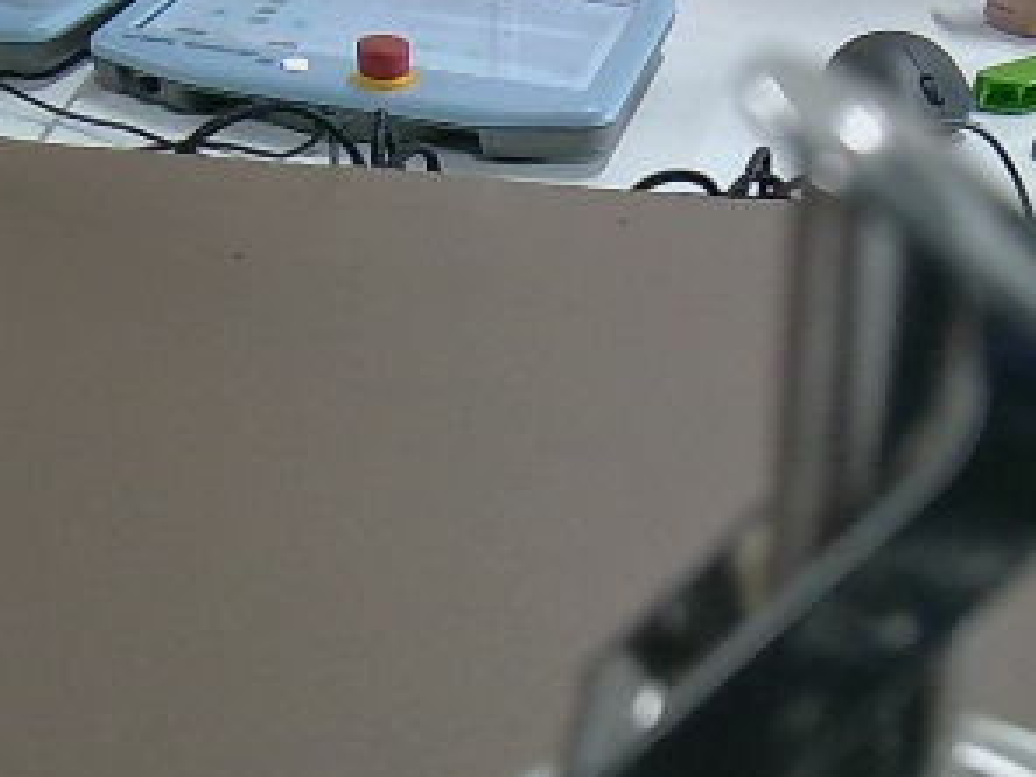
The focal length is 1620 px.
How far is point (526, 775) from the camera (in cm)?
36.8
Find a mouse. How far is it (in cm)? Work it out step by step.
Position in the image: (908, 64)
Edge pixels: (857, 39), (974, 101)
Size in the image = √((974 - 857)² + (101 - 39)²) = 132 px
Actual size ≈ 8.3 cm
Depth = focal length × actual size / size in the image = 1620 × 8.3 / 132 = 101.9 cm
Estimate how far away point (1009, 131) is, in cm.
95.1
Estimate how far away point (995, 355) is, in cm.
12.2
